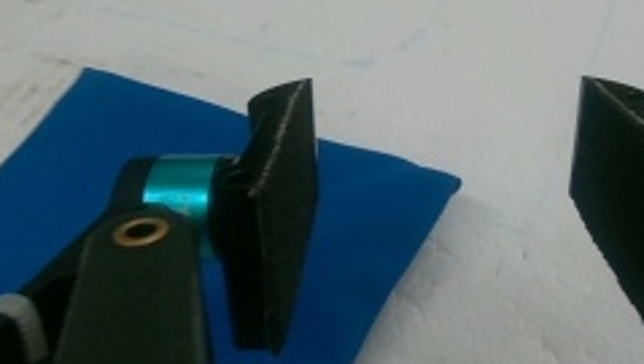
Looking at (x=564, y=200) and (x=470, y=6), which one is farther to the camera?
(x=470, y=6)

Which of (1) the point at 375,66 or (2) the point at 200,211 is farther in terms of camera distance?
(1) the point at 375,66

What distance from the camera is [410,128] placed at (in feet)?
0.717

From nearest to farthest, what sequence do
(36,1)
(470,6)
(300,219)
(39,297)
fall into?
(39,297)
(300,219)
(470,6)
(36,1)

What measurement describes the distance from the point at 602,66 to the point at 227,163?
0.181 metres

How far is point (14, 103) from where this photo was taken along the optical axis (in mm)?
285

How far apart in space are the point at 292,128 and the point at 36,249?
163 mm

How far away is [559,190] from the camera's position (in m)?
0.187

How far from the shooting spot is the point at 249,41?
27.2 centimetres

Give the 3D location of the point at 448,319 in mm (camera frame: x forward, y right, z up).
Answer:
(173, 37, -40)

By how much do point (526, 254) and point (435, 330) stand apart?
37 millimetres

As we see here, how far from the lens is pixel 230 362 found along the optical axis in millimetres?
178

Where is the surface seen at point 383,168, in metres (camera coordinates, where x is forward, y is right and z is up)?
(0.207, 0.022, 0.005)

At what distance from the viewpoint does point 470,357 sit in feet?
0.542

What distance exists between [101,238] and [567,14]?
0.220 meters

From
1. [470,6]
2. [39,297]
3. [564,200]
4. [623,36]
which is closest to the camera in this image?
[39,297]

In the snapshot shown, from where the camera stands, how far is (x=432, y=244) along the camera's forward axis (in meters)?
0.188

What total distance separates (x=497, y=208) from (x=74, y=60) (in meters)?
0.218

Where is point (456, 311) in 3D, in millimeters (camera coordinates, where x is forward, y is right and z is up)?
(174, 40, -38)

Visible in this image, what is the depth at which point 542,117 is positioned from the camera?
0.206 meters

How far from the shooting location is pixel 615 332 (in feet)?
0.518

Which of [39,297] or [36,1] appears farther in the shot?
[36,1]

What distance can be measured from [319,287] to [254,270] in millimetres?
110
